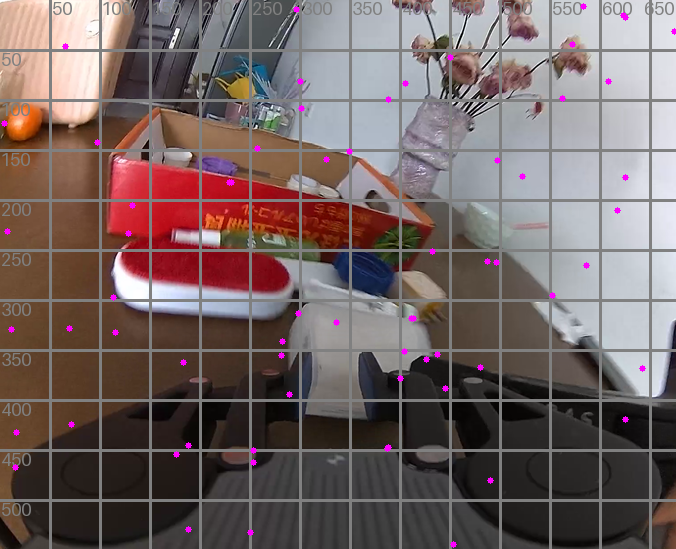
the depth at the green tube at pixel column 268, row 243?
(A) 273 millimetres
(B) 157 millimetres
(A) 273 millimetres
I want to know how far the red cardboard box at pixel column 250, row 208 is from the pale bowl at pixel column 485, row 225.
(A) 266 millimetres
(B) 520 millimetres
(B) 520 millimetres
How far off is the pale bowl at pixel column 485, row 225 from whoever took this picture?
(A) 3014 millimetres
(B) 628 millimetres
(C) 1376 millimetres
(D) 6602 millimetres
(B) 628 millimetres
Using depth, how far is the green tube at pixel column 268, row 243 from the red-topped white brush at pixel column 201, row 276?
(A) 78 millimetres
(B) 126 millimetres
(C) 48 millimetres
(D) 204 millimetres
(A) 78 millimetres
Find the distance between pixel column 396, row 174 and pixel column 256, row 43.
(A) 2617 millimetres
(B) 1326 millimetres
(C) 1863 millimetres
(A) 2617 millimetres
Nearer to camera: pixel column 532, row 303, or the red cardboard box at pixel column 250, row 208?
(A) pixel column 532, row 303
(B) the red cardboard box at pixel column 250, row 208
(B) the red cardboard box at pixel column 250, row 208
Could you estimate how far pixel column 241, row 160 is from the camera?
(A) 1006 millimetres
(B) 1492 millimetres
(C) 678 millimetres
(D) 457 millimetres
(D) 457 millimetres
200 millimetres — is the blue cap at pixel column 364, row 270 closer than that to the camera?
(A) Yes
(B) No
(B) No
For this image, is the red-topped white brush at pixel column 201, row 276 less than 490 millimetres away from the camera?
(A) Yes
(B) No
(A) Yes
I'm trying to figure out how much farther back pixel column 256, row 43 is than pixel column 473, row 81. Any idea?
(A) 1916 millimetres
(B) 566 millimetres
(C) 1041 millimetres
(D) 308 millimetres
(A) 1916 millimetres
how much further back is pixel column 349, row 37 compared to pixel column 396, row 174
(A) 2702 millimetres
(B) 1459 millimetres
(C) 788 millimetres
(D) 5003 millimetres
(C) 788 millimetres
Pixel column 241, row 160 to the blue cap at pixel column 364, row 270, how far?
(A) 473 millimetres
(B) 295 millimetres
(B) 295 millimetres
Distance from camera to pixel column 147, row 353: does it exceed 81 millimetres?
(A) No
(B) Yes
(B) Yes
